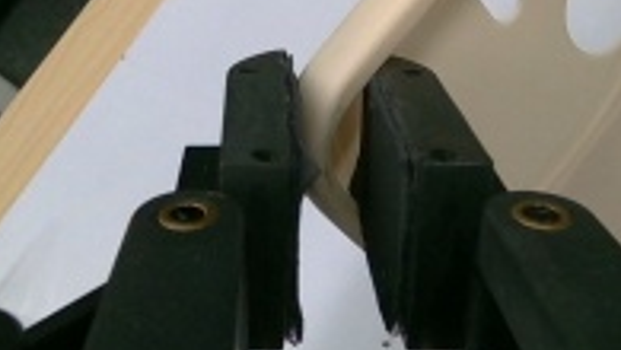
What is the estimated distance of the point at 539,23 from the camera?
13.2 cm

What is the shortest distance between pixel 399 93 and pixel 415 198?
0.068ft

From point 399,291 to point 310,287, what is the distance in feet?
0.703

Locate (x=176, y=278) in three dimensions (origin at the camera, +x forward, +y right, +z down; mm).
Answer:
(67, -13, 10)

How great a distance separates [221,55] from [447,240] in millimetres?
315

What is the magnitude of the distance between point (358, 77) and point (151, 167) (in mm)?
279

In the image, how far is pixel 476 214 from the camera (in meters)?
0.083

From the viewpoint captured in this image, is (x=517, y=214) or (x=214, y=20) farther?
(x=214, y=20)

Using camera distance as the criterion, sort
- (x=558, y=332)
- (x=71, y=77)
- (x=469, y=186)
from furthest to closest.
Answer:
(x=71, y=77)
(x=469, y=186)
(x=558, y=332)

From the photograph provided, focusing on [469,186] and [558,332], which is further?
[469,186]

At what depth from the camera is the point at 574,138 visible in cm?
14.5

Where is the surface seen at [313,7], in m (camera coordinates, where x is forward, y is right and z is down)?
(0.370, 0.002, -0.091)

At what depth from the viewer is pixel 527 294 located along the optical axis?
67 mm

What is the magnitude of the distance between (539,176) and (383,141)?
0.202 ft

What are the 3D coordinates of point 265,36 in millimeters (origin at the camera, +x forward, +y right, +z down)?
(376, -25, -77)

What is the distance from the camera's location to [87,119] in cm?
40.6

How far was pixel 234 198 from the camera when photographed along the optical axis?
0.084 m

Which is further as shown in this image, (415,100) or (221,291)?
(415,100)

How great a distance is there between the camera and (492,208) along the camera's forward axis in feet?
0.255

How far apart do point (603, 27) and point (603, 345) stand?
26.7 centimetres

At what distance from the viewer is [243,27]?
0.386 metres

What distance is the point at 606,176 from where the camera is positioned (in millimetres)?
152

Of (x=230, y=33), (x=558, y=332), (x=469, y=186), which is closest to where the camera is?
(x=558, y=332)
